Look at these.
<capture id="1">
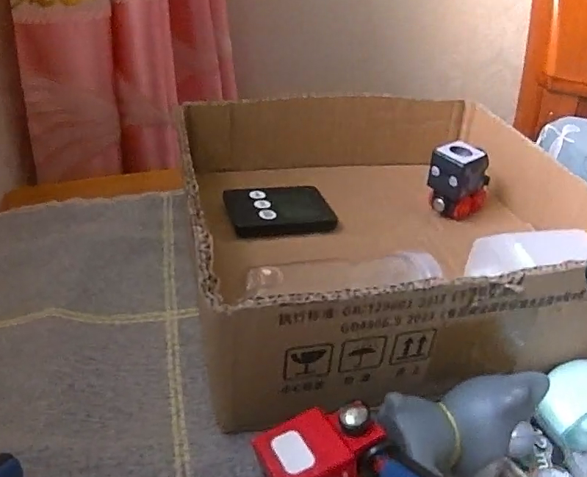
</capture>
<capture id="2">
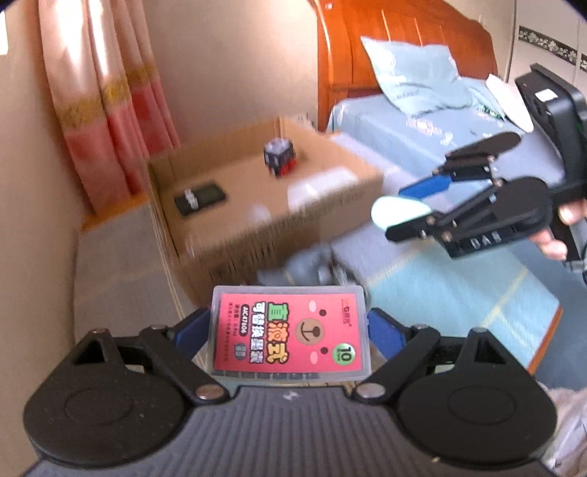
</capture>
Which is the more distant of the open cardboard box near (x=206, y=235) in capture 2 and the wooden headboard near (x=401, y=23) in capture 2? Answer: The wooden headboard.
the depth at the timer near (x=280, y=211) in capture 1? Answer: 36 cm.
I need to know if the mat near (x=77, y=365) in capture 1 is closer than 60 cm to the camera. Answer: Yes.
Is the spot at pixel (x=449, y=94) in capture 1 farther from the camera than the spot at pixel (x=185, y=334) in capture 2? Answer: Yes.
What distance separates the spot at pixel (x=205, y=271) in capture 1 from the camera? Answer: 21 cm.
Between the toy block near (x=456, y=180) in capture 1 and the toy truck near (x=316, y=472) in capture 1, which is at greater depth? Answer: The toy block.
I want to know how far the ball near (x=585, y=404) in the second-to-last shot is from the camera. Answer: 24 cm.
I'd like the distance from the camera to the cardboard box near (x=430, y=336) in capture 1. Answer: 23 cm.
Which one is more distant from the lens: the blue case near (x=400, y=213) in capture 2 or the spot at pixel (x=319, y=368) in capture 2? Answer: The blue case near (x=400, y=213) in capture 2.
